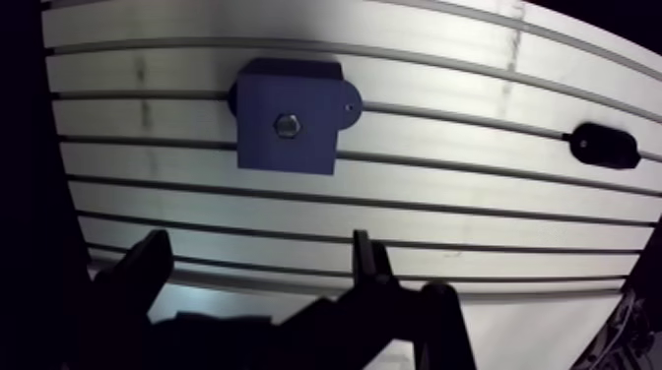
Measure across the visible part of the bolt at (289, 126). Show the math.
Actual size ≈ 1.9 cm
Edges: (274, 126), (300, 126)
Apparent size = 300 - 274 = 26 px
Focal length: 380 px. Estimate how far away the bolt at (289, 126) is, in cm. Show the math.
Distance = focal length * actual size / apparent size = 380 * 1.9 / 26 = 27.8 cm
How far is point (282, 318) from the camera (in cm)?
45.9
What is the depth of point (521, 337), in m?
0.485
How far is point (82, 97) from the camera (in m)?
0.325
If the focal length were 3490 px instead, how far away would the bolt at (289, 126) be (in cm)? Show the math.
Distance = focal length * actual size / apparent size = 3490 * 1.9 / 26 = 255.0 cm
